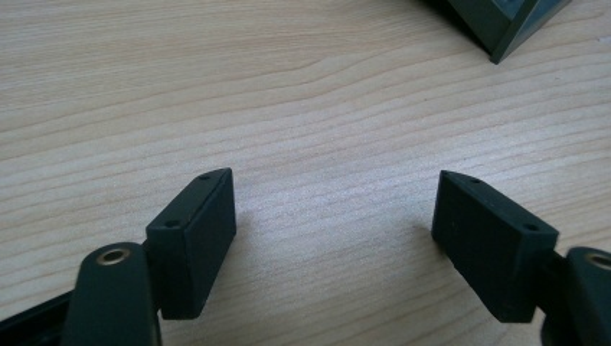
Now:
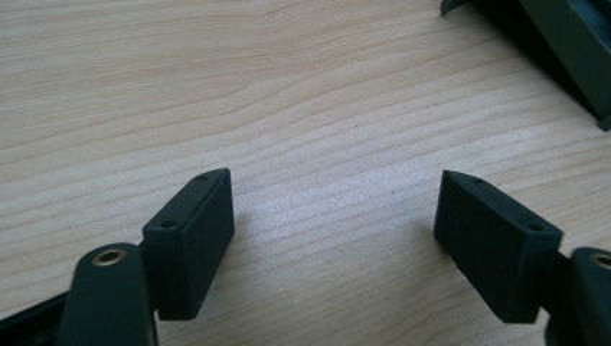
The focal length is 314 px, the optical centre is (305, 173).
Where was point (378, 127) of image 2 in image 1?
[444, 101]
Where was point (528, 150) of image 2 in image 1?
[591, 127]
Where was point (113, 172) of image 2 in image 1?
[201, 131]
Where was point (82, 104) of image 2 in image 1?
[168, 71]
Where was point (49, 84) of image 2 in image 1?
[136, 53]
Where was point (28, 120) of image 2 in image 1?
[120, 83]
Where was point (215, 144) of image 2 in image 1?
[294, 111]
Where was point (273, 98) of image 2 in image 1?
[344, 72]
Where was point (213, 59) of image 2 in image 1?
[286, 36]
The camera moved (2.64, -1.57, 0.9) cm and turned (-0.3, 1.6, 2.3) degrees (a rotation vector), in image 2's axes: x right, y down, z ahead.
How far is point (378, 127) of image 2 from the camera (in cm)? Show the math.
In image 1: (444, 101)
Lens distortion: small
With the camera's turn undone = (444, 101) rotated by (0.3, -1.6, -2.3) degrees = (431, 95)
Parallax in x = 431 − 378 = 53 px
Pixels from centre = 431 − 305 = 126 px
Depth = (focal length × move right − pixels from centre × move ahead) / parallax = (314 × 2.64 − 126 × 0.9) / 53 = (828.96 − 113.4) / 53 = 715.56 / 53 = 13.5 cm
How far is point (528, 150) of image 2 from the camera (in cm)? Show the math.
In image 1: (591, 127)
Lens distortion: small
With the camera's turn undone = (591, 127) rotated by (0.3, -1.6, -2.3) degrees = (574, 115)
Parallax in x = 574 − 528 = 46 px
Pixels from centre = 574 − 305 = 269 px
Depth = (focal length × move right − pixels from centre × move ahead) / parallax = (314 × 2.64 − 269 × 0.9) / 46 = (828.96 − 242.1) / 46 = 586.86 / 46 = 12.8 cm
